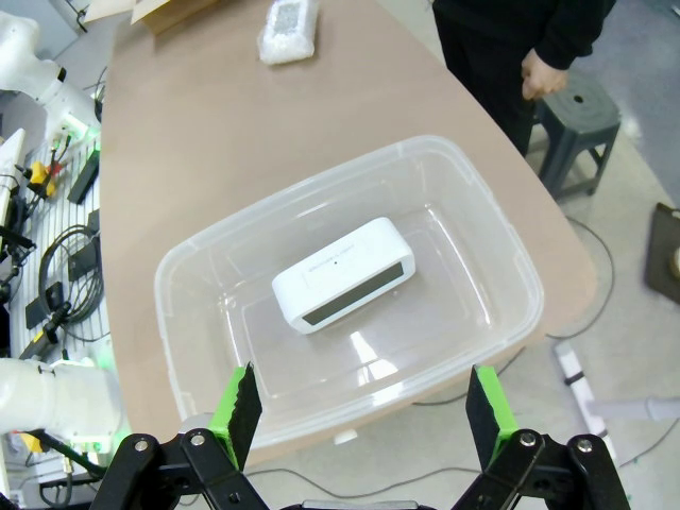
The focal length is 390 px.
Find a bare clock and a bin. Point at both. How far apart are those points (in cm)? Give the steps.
Bare clock: pixel (342, 274), depth: about 35.1 cm
Bin: pixel (499, 276), depth: about 34.6 cm
Gap in the image plane: about 14.9 cm
Depth gap = 35.1 - 34.6 = 0.5 cm
Total distance = sqrt(gap in the image plane^2 + depth gap^2) = sqrt(14.9^2 + 0.5^2) = 14.9 cm
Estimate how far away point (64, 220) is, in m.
0.795
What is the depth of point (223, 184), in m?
0.514
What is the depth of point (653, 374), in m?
1.018
